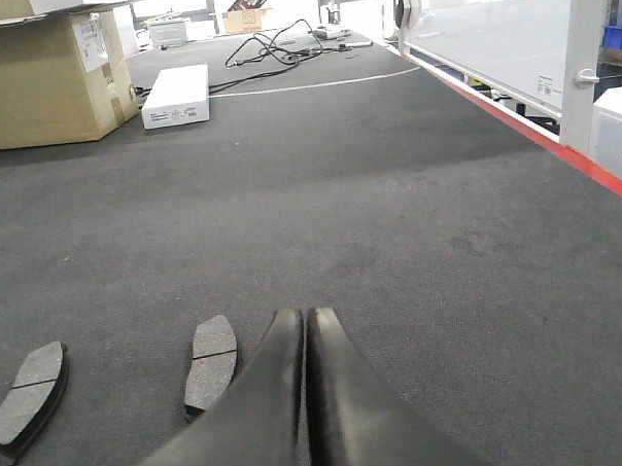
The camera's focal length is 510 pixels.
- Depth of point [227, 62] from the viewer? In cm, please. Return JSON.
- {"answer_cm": 197.6}
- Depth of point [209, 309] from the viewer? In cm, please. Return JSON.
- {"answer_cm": 45.6}
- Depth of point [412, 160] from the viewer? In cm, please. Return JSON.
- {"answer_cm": 74.5}
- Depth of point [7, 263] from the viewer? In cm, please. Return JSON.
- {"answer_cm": 58.3}
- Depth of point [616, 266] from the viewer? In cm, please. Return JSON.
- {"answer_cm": 45.2}
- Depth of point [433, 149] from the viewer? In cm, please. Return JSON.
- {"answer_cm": 78.1}
